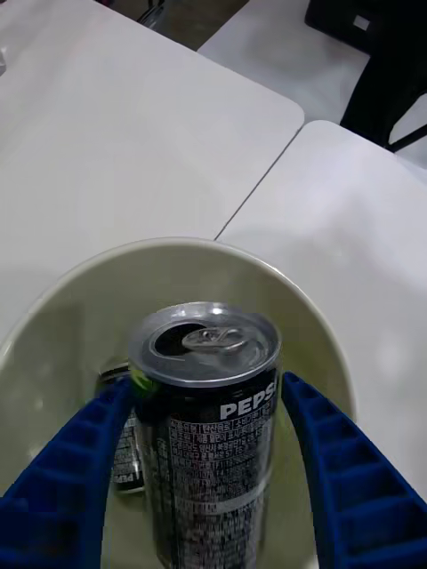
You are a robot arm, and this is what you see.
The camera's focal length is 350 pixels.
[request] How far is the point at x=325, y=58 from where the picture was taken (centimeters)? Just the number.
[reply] 182.4
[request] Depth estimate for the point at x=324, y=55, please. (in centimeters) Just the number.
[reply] 183.0
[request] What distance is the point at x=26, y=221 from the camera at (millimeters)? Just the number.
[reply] 486
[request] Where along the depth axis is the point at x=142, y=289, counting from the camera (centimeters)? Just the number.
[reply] 26.0
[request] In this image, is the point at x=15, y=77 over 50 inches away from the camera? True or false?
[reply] False
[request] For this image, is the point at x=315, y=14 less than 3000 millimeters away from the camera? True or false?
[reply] True
